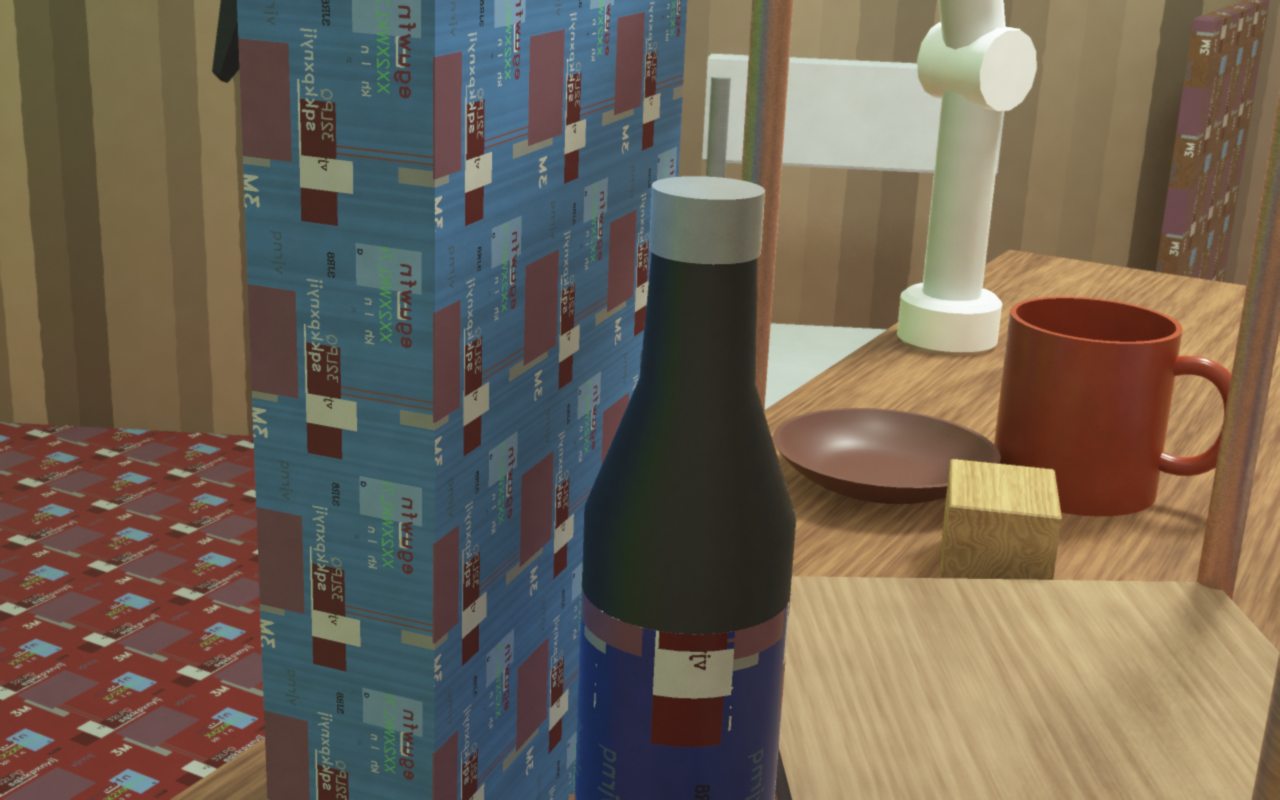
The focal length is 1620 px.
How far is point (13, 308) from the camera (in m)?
3.107
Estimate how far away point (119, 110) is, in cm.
297.4
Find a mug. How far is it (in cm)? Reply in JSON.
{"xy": [1096, 400], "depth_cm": 81.1}
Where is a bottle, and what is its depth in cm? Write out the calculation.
Pixel: (688, 530)
Edge pixels: (593, 486), (788, 493)
Size in the image = sqrt((788 - 593)^2 + (493 - 486)^2) = 195 px
Actual size ≈ 5.4 cm
Distance = focal length * actual size / size in the image = 1620 * 5.4 / 195 = 44.9 cm
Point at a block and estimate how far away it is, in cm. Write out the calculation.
Pixel: (1000, 522)
Edge pixels: (944, 518), (1059, 530)
Size in the image = sqrt((1059 - 944)^2 + (530 - 518)^2) = 116 px
Actual size ≈ 5.0 cm
Distance = focal length * actual size / size in the image = 1620 * 5.0 / 116 = 69.8 cm
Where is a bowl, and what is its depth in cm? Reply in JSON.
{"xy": [879, 452], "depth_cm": 89.3}
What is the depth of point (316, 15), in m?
0.399
